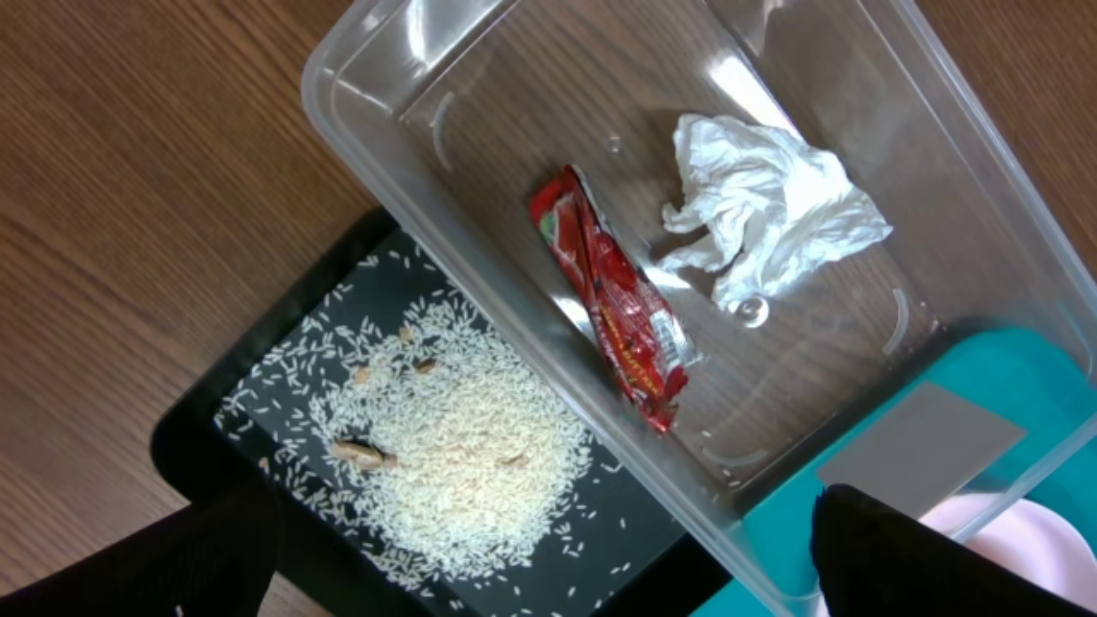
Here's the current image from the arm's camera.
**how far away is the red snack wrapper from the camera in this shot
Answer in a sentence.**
The camera depth at the red snack wrapper is 28.3 cm.

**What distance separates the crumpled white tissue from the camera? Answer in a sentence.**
Looking through the camera, the crumpled white tissue is about 24.5 cm away.

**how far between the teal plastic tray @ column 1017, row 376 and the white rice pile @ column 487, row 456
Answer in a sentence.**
The straight-line distance between the teal plastic tray @ column 1017, row 376 and the white rice pile @ column 487, row 456 is 31.9 cm.

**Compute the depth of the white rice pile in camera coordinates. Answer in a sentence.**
Looking through the camera, the white rice pile is about 31.7 cm away.

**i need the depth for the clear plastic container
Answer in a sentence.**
The depth of the clear plastic container is 28.1 cm.

